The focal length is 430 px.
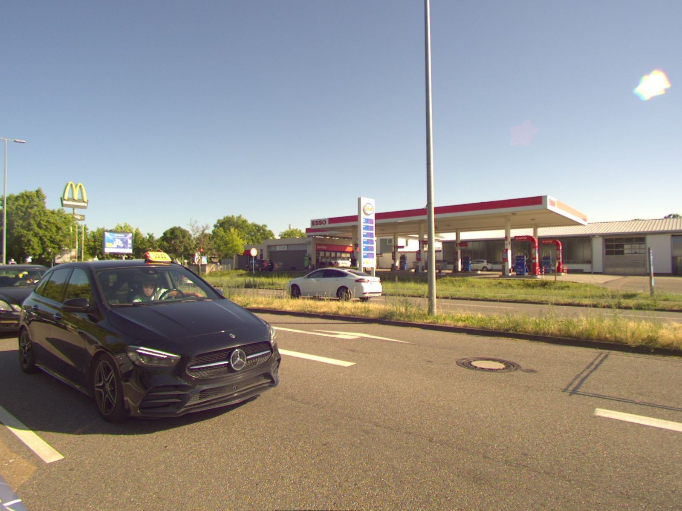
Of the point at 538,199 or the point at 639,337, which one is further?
the point at 538,199

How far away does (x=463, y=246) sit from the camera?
48030mm

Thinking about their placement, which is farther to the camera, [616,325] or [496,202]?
[496,202]

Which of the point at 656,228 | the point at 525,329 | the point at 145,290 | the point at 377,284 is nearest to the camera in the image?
the point at 145,290

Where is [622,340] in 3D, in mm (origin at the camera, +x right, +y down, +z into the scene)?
(4662, 1366, 7374)

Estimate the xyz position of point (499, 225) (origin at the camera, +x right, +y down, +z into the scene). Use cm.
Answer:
(1604, -298, 4436)

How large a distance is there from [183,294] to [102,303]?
1.57m

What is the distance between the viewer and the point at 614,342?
24.0ft

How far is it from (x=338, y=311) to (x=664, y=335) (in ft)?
21.3

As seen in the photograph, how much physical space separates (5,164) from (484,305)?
32601 mm

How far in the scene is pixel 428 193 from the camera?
32.7 feet

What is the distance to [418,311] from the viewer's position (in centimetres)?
1023

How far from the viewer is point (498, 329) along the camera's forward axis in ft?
28.1

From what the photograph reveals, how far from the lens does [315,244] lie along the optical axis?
55.0 metres

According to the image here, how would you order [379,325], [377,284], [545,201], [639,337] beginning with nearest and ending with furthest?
1. [639,337]
2. [379,325]
3. [377,284]
4. [545,201]

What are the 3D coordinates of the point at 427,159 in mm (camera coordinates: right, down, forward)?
(1982, -2155, 9913)

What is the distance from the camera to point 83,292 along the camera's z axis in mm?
5750

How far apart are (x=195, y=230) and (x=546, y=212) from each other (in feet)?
111

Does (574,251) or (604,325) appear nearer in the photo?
(604,325)

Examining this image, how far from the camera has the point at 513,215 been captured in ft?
116

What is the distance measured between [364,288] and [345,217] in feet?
85.1

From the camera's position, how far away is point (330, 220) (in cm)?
4411

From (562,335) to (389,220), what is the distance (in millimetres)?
32252
